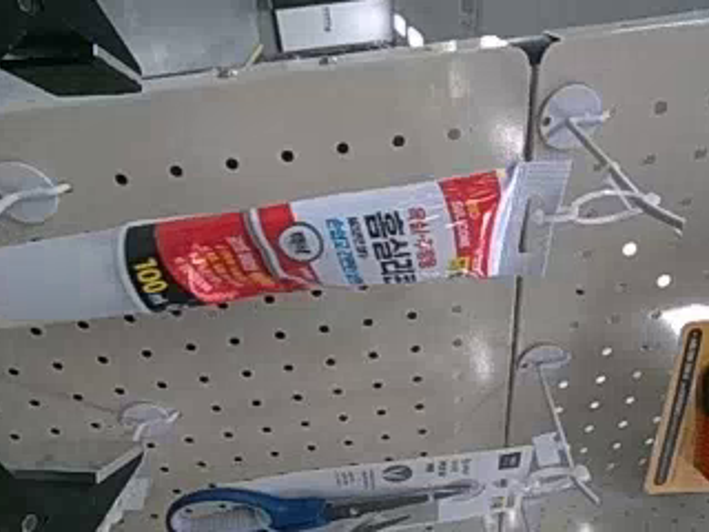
| the tube at 280,251 depth from viewpoint | 166 mm |
| the surface at 435,386 minus the surface at 131,229 depth | 180 mm |
| the surface at 446,80 distance to camera | 235 mm |
| depth of the surface at 351,349 | 322 mm |
| viewer distance to the surface at 127,386 | 328 mm |
